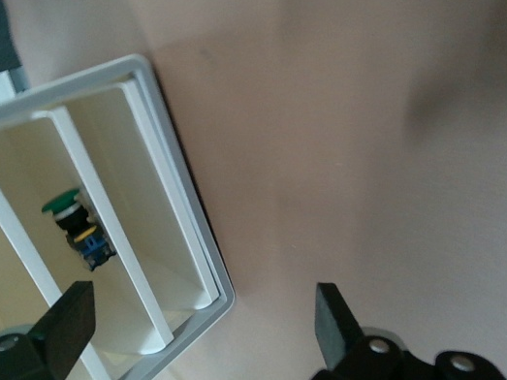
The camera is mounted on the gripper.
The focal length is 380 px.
The range from the camera to the small green-capped button at (74, 220) is 37.0 cm.
The small green-capped button at (74, 220) lies to the gripper's left.
